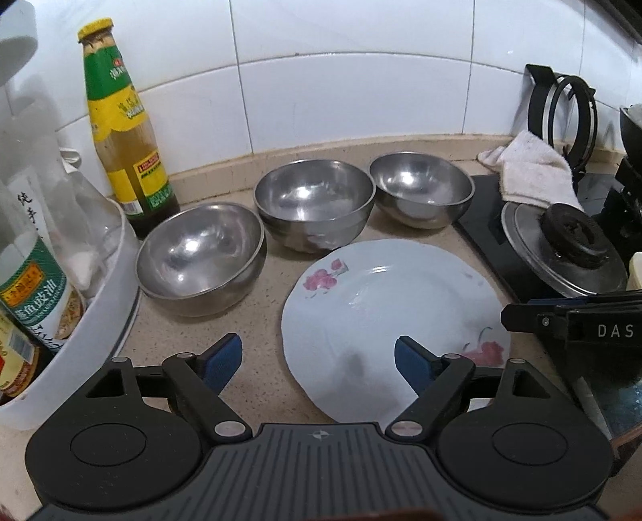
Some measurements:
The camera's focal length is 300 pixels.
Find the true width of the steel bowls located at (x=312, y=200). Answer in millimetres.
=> 105 millimetres
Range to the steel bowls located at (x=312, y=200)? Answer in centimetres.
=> 29.4 centimetres
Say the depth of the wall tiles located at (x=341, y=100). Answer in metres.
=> 0.338 metres
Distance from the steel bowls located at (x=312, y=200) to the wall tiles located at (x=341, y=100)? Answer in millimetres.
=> 157 millimetres
